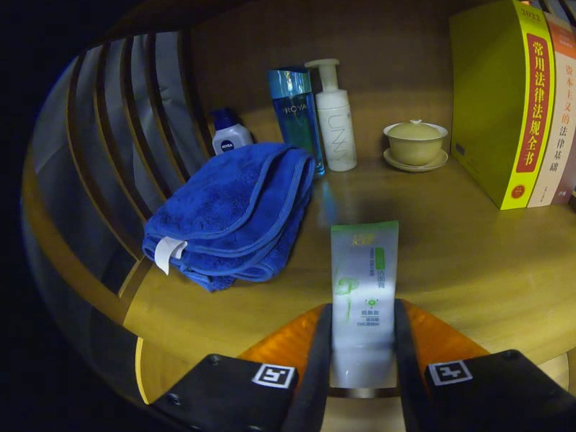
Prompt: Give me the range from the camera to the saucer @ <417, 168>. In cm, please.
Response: 25.6 centimetres.

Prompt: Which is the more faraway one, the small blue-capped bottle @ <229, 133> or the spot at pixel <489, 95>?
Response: The small blue-capped bottle @ <229, 133>.

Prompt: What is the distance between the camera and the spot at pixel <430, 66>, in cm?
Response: 21.4 centimetres.

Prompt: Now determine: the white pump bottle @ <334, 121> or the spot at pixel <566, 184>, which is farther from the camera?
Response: The white pump bottle @ <334, 121>.

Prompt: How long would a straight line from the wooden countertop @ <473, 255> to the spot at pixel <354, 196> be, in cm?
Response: 15.1 centimetres.

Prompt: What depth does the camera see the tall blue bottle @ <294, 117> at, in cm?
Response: 26.7 centimetres.

